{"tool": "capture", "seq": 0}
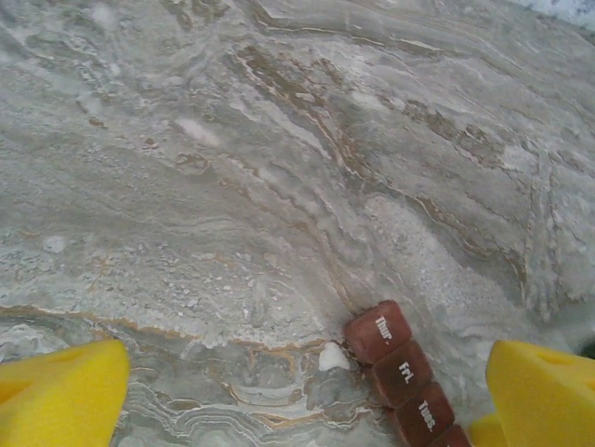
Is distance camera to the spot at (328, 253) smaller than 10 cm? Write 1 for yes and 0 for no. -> 0
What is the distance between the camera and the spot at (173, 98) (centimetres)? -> 26.0 cm
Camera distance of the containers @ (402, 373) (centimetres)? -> 22.7 cm
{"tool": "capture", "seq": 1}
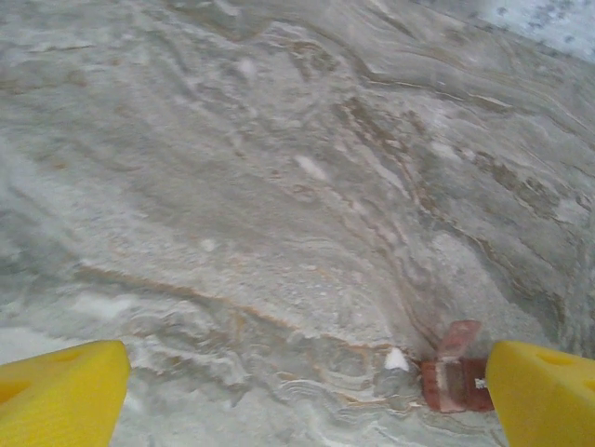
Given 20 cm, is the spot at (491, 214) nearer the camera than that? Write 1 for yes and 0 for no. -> 0
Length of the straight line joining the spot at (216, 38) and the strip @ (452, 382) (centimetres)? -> 36.0 cm
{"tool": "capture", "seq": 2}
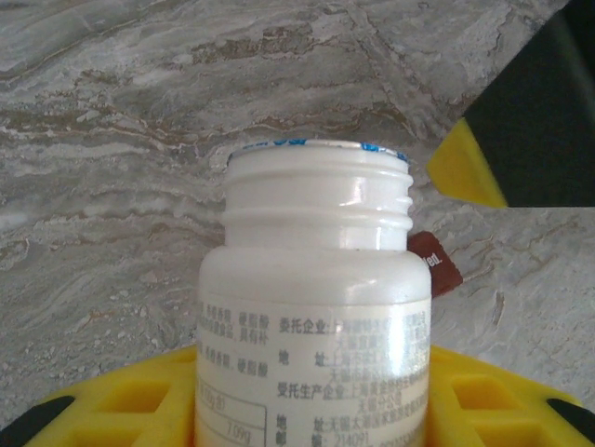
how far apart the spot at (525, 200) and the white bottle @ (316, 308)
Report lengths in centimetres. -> 10.0 cm
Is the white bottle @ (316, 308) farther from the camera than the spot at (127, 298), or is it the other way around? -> the spot at (127, 298)
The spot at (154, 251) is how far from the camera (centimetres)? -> 22.8 cm
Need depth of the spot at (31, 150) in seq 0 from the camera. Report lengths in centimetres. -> 21.5 cm
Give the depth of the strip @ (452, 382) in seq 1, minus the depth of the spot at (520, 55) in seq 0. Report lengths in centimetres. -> -16.0 cm
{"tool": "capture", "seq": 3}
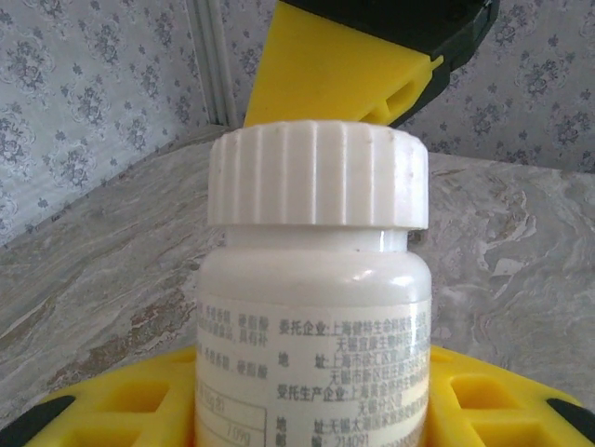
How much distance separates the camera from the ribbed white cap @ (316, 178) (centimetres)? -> 5.1 cm
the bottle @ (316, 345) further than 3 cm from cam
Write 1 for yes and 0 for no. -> 1
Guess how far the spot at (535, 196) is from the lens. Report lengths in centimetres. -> 43.9 cm
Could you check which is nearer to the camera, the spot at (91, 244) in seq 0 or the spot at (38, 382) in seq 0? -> the spot at (38, 382) in seq 0
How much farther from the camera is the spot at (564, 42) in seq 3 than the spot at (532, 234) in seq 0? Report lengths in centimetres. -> 12.4 cm
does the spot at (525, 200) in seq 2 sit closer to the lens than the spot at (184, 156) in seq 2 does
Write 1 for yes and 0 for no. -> 1
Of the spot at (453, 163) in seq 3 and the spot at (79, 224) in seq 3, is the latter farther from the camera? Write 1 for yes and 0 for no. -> 0
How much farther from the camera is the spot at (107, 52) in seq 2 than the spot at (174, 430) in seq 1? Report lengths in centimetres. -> 7.0 cm
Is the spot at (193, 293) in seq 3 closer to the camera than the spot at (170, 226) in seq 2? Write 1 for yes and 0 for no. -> 0
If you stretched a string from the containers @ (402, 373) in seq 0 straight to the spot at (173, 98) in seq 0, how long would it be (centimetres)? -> 24.2 cm
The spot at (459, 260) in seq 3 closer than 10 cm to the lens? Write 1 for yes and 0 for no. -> 0
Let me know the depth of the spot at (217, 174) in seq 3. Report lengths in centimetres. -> 6.0 cm
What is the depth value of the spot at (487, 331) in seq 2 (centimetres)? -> 22.6 cm
